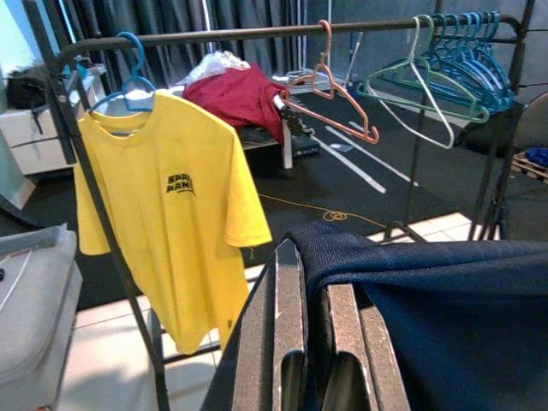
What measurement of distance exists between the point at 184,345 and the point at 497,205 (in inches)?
36.37

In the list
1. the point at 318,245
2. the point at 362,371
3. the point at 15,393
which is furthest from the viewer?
the point at 15,393

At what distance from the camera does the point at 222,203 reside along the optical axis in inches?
23.96

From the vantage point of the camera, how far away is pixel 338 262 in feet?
0.264

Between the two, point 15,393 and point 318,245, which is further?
point 15,393

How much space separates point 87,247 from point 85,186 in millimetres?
156

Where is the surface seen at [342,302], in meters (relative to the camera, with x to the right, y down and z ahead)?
(0.014, 0.021, 0.072)

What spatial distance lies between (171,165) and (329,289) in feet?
1.863

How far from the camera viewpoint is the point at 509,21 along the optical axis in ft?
2.419

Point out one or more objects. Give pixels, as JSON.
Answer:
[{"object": "clothes rack", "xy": [222, 35]}]

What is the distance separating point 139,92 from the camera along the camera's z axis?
586 millimetres

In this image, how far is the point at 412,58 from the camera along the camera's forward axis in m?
0.716

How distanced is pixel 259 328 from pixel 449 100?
31.17 inches

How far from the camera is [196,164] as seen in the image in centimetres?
58.9

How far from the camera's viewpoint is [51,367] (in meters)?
0.851

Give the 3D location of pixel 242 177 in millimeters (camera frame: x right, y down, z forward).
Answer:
(-55, -43, 578)

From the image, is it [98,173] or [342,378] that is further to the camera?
[98,173]

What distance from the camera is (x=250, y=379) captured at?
0.061 metres
